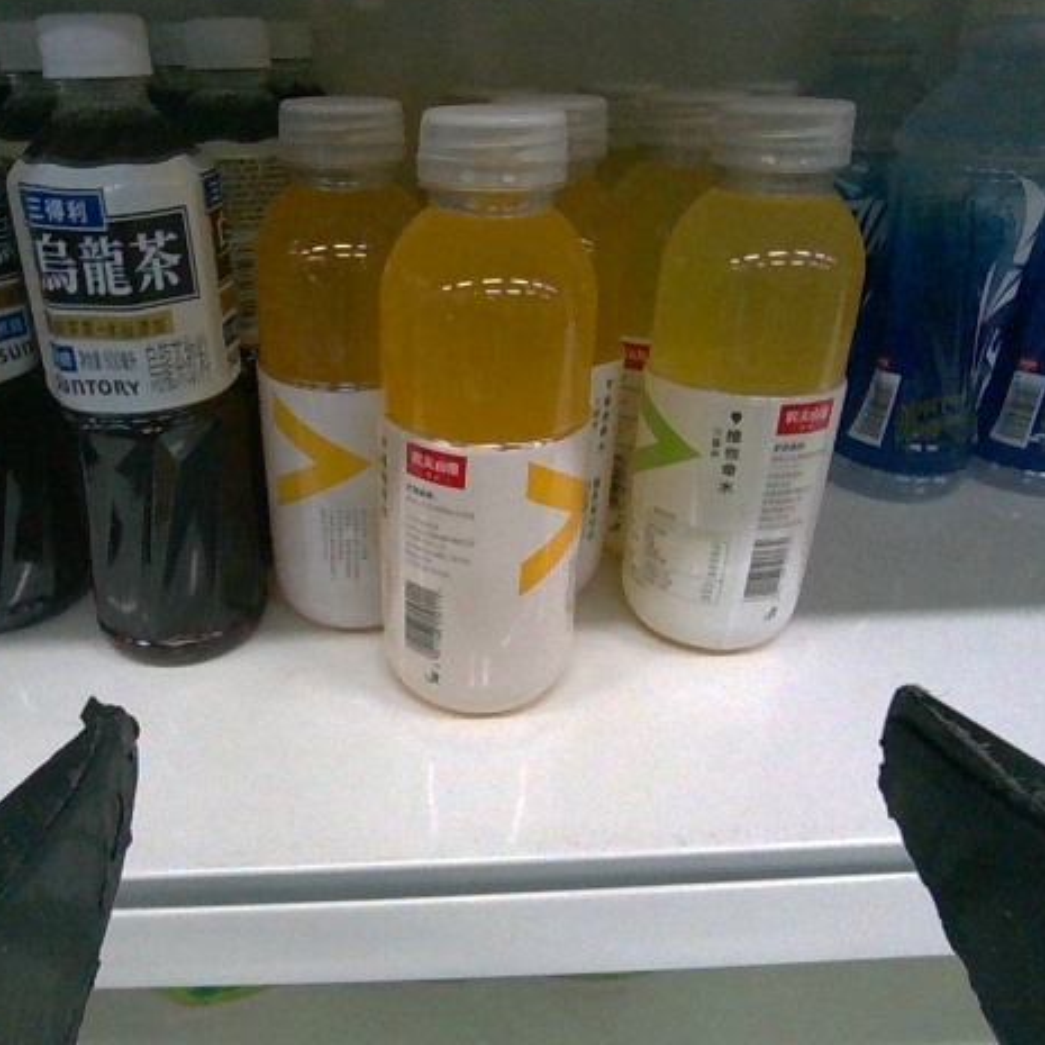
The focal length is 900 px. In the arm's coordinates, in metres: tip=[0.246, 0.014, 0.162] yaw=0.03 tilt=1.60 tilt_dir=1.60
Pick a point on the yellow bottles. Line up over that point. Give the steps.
Yellow bottles: at (491, 416)
Going straight down, the gripper lands: below the picture
Gap right in the picture: about 0.009 m
Gap up in the picture: about 0.156 m
Picture right, in the arm's axes = (cos(yaw), sin(yaw)) = (cos(0.03), sin(0.03)) = (1.000, 0.030)
Picture up, in the arm's axes = (-sin(yaw), cos(yaw)) = (-0.030, 1.000)
Move = gap right * picture right + gap up * picture up = 0.009 * (1.000, 0.030) + 0.156 * (-0.030, 1.000) = (0.004, 0.156) m
Goal = tip + move = (0.246, 0.014) + (0.004, 0.156) = (0.250, 0.170) m
Distance to move = sqrt(0.004^2 + 0.156^2) = 0.156 m
Lined up already (within 0.02 m)? 0.156 >= 0.02, so no
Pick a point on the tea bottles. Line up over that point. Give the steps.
Tea bottles: at (144, 416)
Going straight down, the gripper lands: below the picture
Gap right in the picture: about -0.097 m
Gap up in the picture: about 0.181 m
Picture right, in the arm's axes = (cos(yaw), sin(yaw)) = (cos(0.03), sin(0.03)) = (1.000, 0.030)
Picture up, in the arm's axes = (-sin(yaw), cos(yaw)) = (-0.030, 1.000)
Move = gap right * picture right + gap up * picture up = -0.097 * (1.000, 0.030) + 0.181 * (-0.030, 1.000) = (-0.102, 0.178) m
Goal = tip + move = (0.246, 0.014) + (-0.102, 0.178) = (0.144, 0.192) m
Distance to move = sqrt((-0.102)^2 + 0.178^2) = 0.205 m
Lined up already (within 0.02 m)? 0.205 >= 0.02, so no
